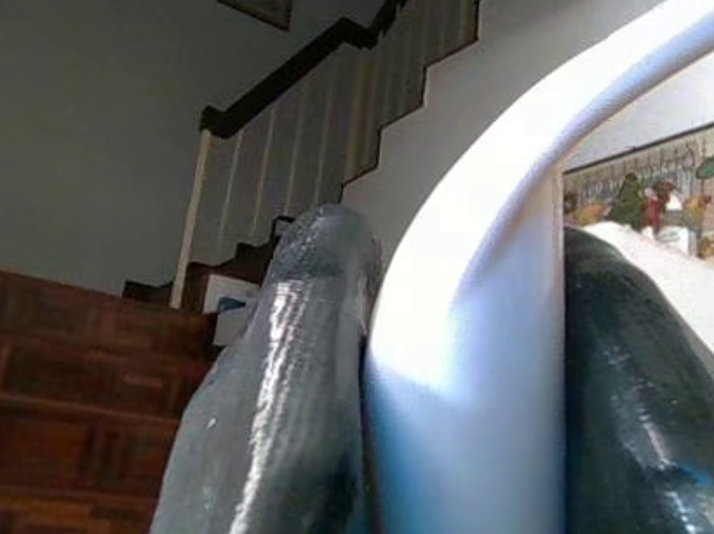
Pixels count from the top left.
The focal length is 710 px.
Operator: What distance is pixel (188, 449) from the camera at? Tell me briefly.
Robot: It's 5.6 cm away.
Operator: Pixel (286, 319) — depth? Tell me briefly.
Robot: Close to 6.5 cm.
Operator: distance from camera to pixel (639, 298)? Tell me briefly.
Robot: 6.8 cm.
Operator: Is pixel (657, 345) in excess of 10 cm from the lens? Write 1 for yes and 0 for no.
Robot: 0
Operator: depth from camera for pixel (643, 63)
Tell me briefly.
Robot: 6.1 cm or so.
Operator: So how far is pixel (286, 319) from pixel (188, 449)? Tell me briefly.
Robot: 1.5 cm or so.
